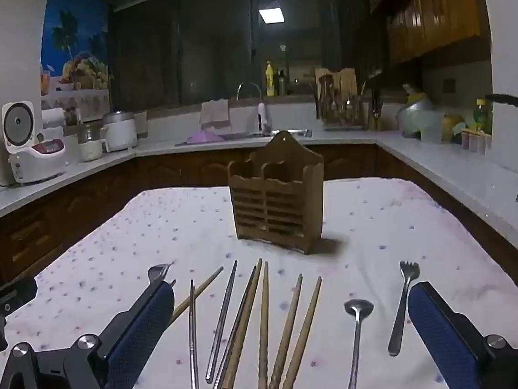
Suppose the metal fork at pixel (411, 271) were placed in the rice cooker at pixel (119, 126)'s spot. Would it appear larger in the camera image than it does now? No
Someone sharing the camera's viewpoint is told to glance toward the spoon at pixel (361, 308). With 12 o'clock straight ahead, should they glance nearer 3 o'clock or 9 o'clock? 3 o'clock
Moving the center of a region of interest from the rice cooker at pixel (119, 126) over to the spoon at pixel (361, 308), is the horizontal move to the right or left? Right
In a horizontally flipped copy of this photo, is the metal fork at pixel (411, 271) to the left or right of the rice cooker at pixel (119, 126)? Left
